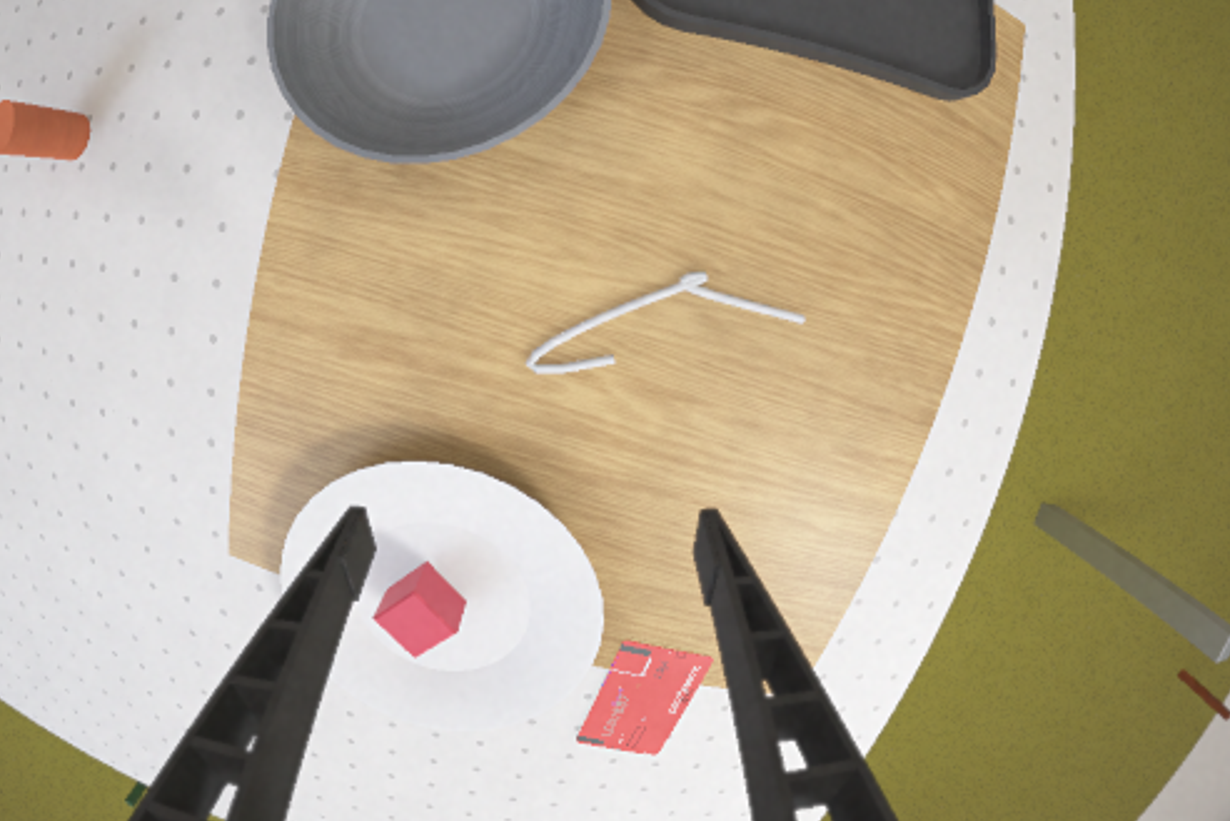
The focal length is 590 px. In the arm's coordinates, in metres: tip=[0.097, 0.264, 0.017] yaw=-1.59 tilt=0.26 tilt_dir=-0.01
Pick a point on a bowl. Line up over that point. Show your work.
Bowl: pixel (437, 11)
Where the gripper would land: (547, 412)
Offset right in the picture ≈ -0.046 m
Offset up in the picture ≈ 0.181 m
Picture right, in the arm's axes = (cos(yaw), sin(yaw)) = (cos(-1.59), sin(-1.59)) = (-0.019, -1.000)
Picture up, in the arm's axes = (-sin(yaw), cos(yaw)) = (1.000, -0.019)
Move = offset right · picture right + offset up · picture up = -0.046 · (-0.019, -1.000) + 0.181 · (1.000, -0.019) = (0.182, 0.043) m
New position = tip + move = (0.097, 0.264) + (0.182, 0.043) = (0.279, 0.307) m
Length of the move = √(0.182² + 0.043²) = 0.187 m
Already lined up (within 0.02 m)? 0.187 ≥ 0.02, so no
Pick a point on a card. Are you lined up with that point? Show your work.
Card: pixel (642, 697)
Where the gripper would land: (547, 412)
Offset right in the picture ≈ 0.050 m
Offset up in the picture ≈ -0.169 m
Picture right, in the arm's axes = (cos(yaw), sin(yaw)) = (cos(-1.59), sin(-1.59)) = (-0.019, -1.000)
Picture up, in the arm's axes = (-sin(yaw), cos(yaw)) = (1.000, -0.019)
Move = offset right · picture right + offset up · picture up = 0.050 · (-0.019, -1.000) + (-0.169) · (1.000, -0.019) = (-0.170, -0.047) m
New position = tip + move = (0.097, 0.264) + (-0.170, -0.047) = (-0.073, 0.217) m
Length of the move = √((-0.170)² + (-0.047)²) = 0.176 m
Lined up (within 0.02 m)? 0.176 ≥ 0.02, so no
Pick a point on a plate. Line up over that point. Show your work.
Plate: pixel (490, 567)
Where the gripper would land: (547, 412)
Offset right in the picture ≈ -0.030 m
Offset up in the picture ≈ -0.078 m
Picture right, in the arm's axes = (cos(yaw), sin(yaw)) = (cos(-1.59), sin(-1.59)) = (-0.019, -1.000)
Picture up, in the arm's axes = (-sin(yaw), cos(yaw)) = (1.000, -0.019)
Move = offset right · picture right + offset up · picture up = -0.030 · (-0.019, -1.000) + (-0.078) · (1.000, -0.019) = (-0.077, 0.031) m
New position = tip + move = (0.097, 0.264) + (-0.077, 0.031) = (0.020, 0.295) m
Length of the move = √((-0.077)² + 0.031²) = 0.083 m
Already lined up (within 0.02 m)? 0.083 ≥ 0.02, so no
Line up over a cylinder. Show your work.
Cylinder: pixel (36, 131)
Where the gripper would land: (547, 412)
Offset right in the picture ≈ -0.255 m
Offset up in the picture ≈ 0.155 m
Picture right, in the arm's axes = (cos(yaw), sin(yaw)) = (cos(-1.59), sin(-1.59)) = (-0.019, -1.000)
Picture up, in the arm's axes = (-sin(yaw), cos(yaw)) = (1.000, -0.019)
Move = offset right · picture right + offset up · picture up = -0.255 · (-0.019, -1.000) + 0.155 · (1.000, -0.019) = (0.160, 0.252) m
New position = tip + move = (0.097, 0.264) + (0.160, 0.252) = (0.257, 0.516) m
Length of the move = √(0.160² + 0.252²) = 0.299 m
Already lined up (within 0.02 m)? 0.299 ≥ 0.02, so no
